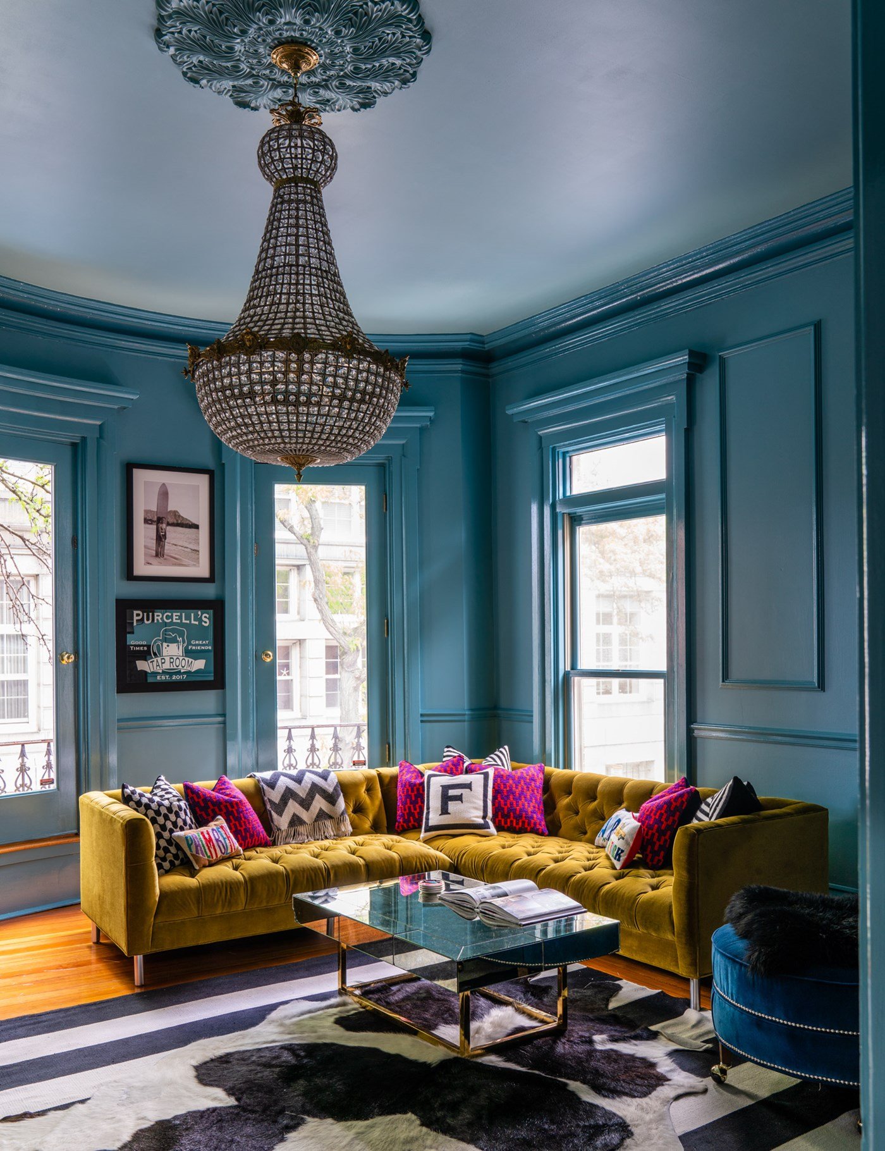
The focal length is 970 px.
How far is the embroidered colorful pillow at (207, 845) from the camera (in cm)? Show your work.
Edge pixels: (173, 834), (242, 853)
Actual size ~ 31.7 cm
Size in pixels = sqrt((242 - 173)**2 + (853 - 834)**2) = 72 px
Distance = focal length * actual size / size in pixels = 970 * 31.7 / 72 = 427.1 cm
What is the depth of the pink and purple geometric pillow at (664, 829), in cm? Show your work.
Edge pixels: (686, 779), (644, 864)
Actual size ~ 40.3 cm
Size in pixels = sqrt((686 - 644)**2 + (864 - 779)**2) = 95 px
Distance = focal length * actual size / size in pixels = 970 * 40.3 / 95 = 411.5 cm
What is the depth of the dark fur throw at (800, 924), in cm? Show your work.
Edge pixels: (725, 920), (858, 920)
Actual size ~ 37.4 cm
Size in pixels = 858 - 725 = 133 px
Distance = focal length * actual size / size in pixels = 970 * 37.4 / 133 = 272.8 cm
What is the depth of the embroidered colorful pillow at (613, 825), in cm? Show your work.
Edge pixels: (626, 810), (596, 845)
Actual size ~ 21.0 cm
Size in pixels = sqrt((626 - 596)**2 + (845 - 810)**2) = 46 px
Distance = focal length * actual size / size in pixels = 970 * 21.0 / 46 = 442.8 cm
